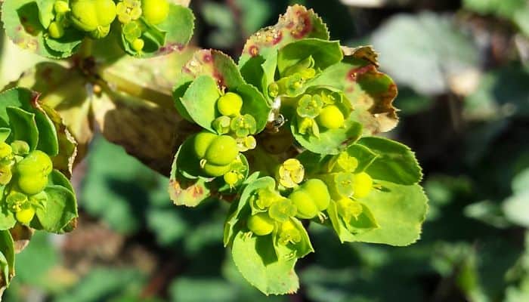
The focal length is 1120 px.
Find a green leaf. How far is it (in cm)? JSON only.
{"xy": [425, 51], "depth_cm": 15.4}
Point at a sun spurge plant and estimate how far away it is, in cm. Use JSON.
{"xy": [294, 148], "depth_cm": 9.5}
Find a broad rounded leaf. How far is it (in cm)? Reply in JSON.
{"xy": [363, 92], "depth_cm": 9.4}
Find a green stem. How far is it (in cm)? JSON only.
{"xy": [137, 90], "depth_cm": 10.5}
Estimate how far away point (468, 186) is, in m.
0.148
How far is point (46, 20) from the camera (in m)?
0.093
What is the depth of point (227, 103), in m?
0.089
